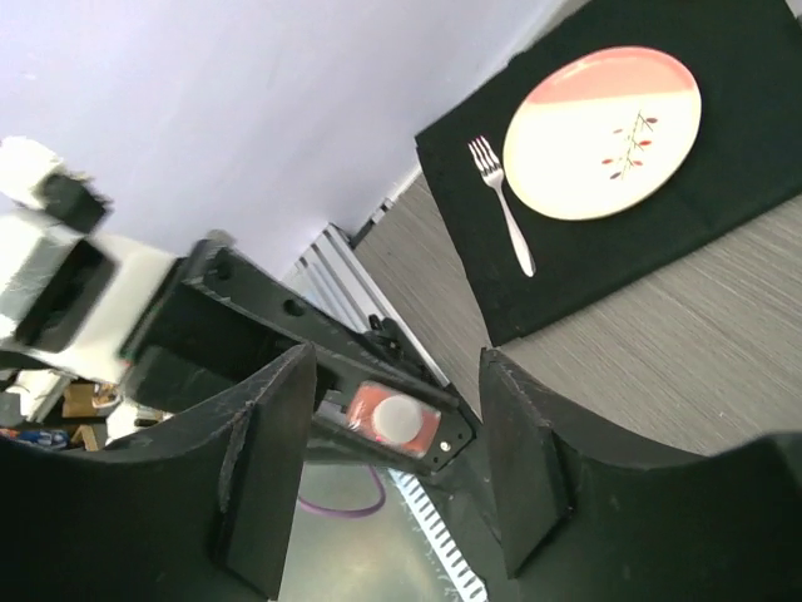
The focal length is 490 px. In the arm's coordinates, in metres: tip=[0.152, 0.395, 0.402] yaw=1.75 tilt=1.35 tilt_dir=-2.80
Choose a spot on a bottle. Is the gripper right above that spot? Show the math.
Bottle: pixel (397, 420)
Spot straight below the gripper: (646, 464)
Offset right in the picture ≈ -0.030 m
Offset up in the picture ≈ -0.009 m, after correcting for the viewing angle (in raw pixels, the point is above the landing spot)
Picture right, in the arm's axes = (cos(yaw), sin(yaw)) = (cos(1.75), sin(1.75)) = (-0.178, 0.984)
Picture up, in the arm's axes = (-sin(yaw), cos(yaw)) = (-0.984, -0.178)
Move = offset right × picture right + offset up × picture up = -0.030 × (-0.178, 0.984) + (-0.009) × (-0.984, -0.178) = (0.014, -0.028) m
Goal = tip + move = (0.152, 0.395) + (0.014, -0.028) = (0.166, 0.367) m
Length of the move = √(0.014² + (-0.028)²) = 0.031 m
Lined up (within 0.02 m)? 0.031 ≥ 0.02, so no
